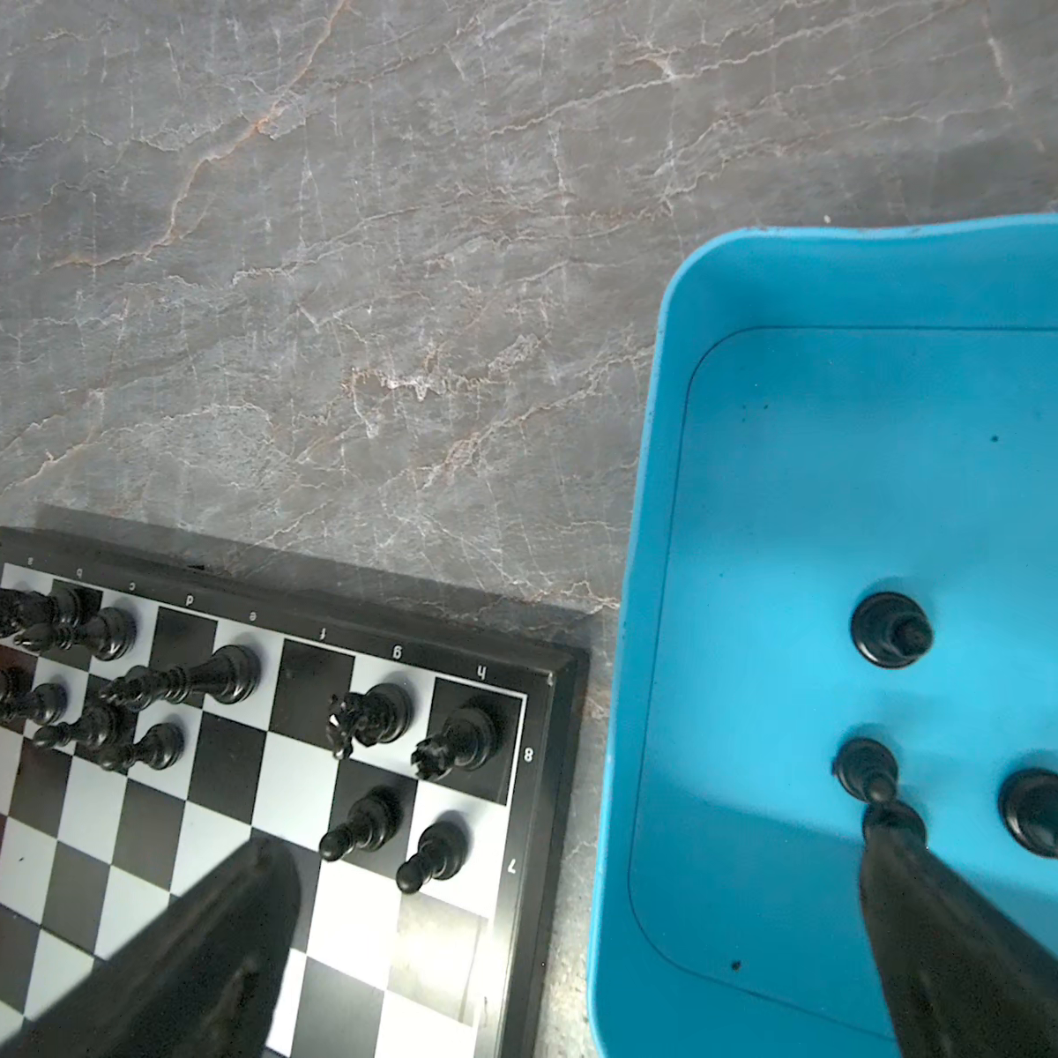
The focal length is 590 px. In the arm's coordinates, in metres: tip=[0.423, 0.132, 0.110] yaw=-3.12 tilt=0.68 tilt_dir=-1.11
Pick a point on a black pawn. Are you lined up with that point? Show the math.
Black pawn: at (864, 771)
Where the gripper would land if lowered vertically: (633, 786)
Offset right in the image ≈ 0.054 m
Offset up in the image ≈ -0.003 m
Image right, in the arm's axes = (cos(yaw), sin(yaw)) = (cos(-3.12), sin(-3.12)) = (-1.000, -0.022)
Image up, in the arm's axes = (-sin(yaw), cos(yaw)) = (0.022, -1.000)
Move = offset right * image right + offset up * image up = 0.054 * (-1.000, -0.022) + (-0.003) * (0.022, -1.000) = (-0.054, 0.002) m
Goal = tip + move = (0.423, 0.132) + (-0.054, 0.002) = (0.369, 0.134) m
Distance to move = sqrt((-0.054)^2 + 0.002^2) = 0.054 m
Lined up (within 0.02 m)? 0.054 >= 0.02, so no
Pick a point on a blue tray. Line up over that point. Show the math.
Blue tray: at (1031, 275)
Where the gripper would land if lowered vertically: (633, 786)
Offset right in the image ≈ 0.092 m
Offset up in the image ≈ 0.108 m
Image right, in the arm's axes = (cos(yaw), sin(yaw)) = (cos(-3.12), sin(-3.12)) = (-1.000, -0.022)
Image up, in the arm's axes = (-sin(yaw), cos(yaw)) = (0.022, -1.000)
Move = offset right * image right + offset up * image up = 0.092 * (-1.000, -0.022) + 0.108 * (0.022, -1.000) = (-0.090, -0.110) m
Goal = tip + move = (0.423, 0.132) + (-0.090, -0.110) = (0.333, 0.022) m
Distance to move = sqrt((-0.090)^2 + (-0.110)^2) = 0.142 m
Already lined up (within 0.02 m)? 0.142 >= 0.02, so no
